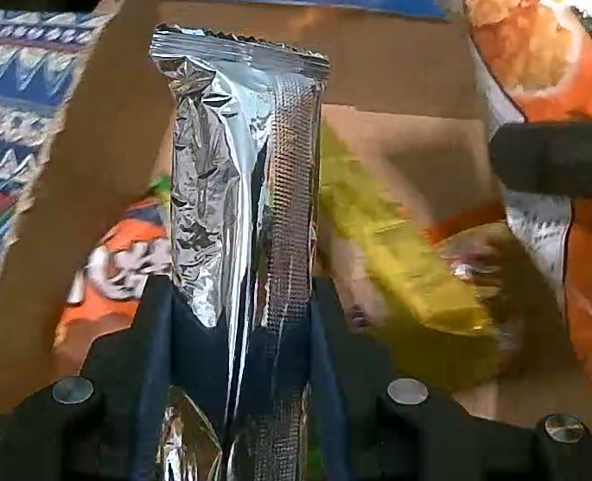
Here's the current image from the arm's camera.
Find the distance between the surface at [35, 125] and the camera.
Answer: 34 centimeters
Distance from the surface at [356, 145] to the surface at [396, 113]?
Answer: 4 centimeters
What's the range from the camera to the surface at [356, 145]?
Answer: 34 centimeters
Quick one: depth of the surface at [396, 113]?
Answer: 35 centimeters
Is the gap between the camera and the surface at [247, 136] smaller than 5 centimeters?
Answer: No
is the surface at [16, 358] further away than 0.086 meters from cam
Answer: Yes
